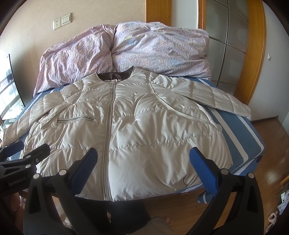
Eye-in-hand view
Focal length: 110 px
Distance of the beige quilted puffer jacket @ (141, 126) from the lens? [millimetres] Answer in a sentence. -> From the viewpoint of this photo, the beige quilted puffer jacket @ (141, 126) is 238 mm away.
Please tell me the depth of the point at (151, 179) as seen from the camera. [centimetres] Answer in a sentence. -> From the viewpoint of this photo, the point at (151, 179) is 15.9 cm away.
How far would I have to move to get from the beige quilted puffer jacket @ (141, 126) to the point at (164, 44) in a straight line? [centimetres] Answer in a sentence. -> From the beige quilted puffer jacket @ (141, 126) to the point at (164, 44) it is 49.3 cm.
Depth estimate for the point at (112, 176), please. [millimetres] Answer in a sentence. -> The point at (112, 176) sits 165 mm from the camera.
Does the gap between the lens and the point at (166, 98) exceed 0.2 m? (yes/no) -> yes
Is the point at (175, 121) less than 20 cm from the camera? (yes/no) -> no
